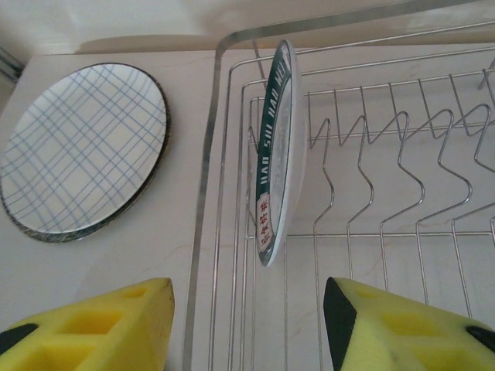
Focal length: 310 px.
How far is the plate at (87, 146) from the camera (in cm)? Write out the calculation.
Physical size: about 26.1 cm
Edges: (14, 221), (155, 80)
Apparent size = sqrt((155 - 14)^2 + (221 - 80)^2) = 199 px
Depth = focal length * physical size / apparent size = 310 * 26.1 / 199 = 40.7 cm
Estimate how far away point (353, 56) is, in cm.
38.7
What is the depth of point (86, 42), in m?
0.502
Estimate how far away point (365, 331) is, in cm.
6.4
